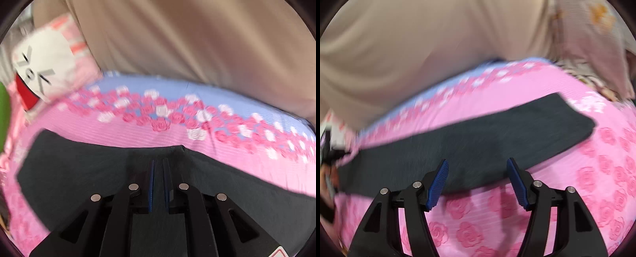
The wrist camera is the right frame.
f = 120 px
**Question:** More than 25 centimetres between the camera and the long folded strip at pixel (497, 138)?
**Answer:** No

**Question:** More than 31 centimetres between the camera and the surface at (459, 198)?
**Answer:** No

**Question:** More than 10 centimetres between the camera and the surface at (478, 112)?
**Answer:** Yes

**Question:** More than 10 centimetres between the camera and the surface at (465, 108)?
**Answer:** Yes

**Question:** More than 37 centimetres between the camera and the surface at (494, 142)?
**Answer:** No

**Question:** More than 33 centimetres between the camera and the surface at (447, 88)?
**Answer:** Yes

